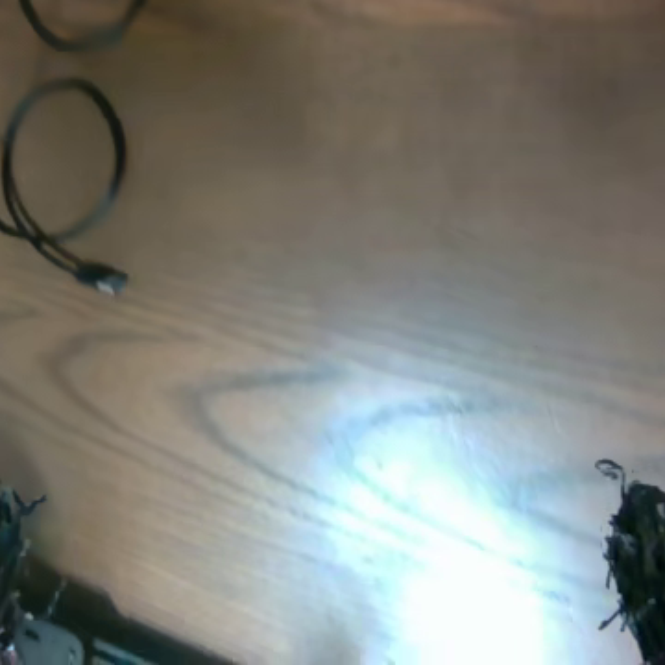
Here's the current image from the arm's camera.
* **gap fingertips the black plug located at x=98, y=276:** 0.328 m
